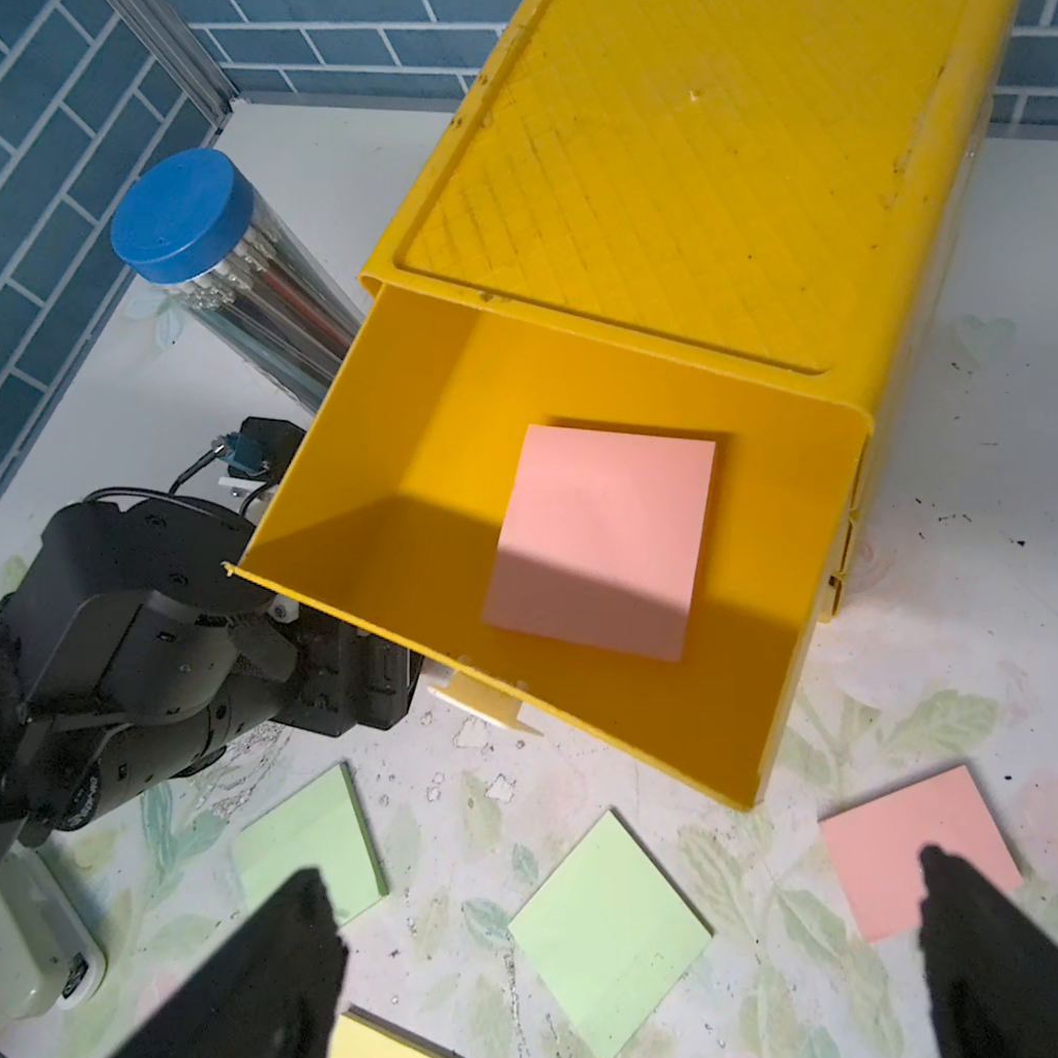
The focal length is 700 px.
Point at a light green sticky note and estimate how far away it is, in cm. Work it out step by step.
Location: (610, 937)
Opposite edges: (548, 987), (670, 886)
Apparent size = sqrt((670 - 548)^2 + (987 - 886)^2) = 158 px
Actual size: about 7.9 cm
Depth = focal length * actual size / apparent size = 700 * 7.9 / 158 = 35.0 cm
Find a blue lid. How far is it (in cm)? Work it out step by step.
Location: (188, 207)
Opposite edges: (129, 265), (236, 169)
Apparent size = sqrt((236 - 129)^2 + (265 - 169)^2) = 144 px
Actual size: about 6.5 cm
Depth = focal length * actual size / apparent size = 700 * 6.5 / 144 = 31.6 cm
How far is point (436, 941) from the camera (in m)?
0.38
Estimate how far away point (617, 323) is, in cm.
22.5
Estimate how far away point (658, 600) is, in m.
0.25
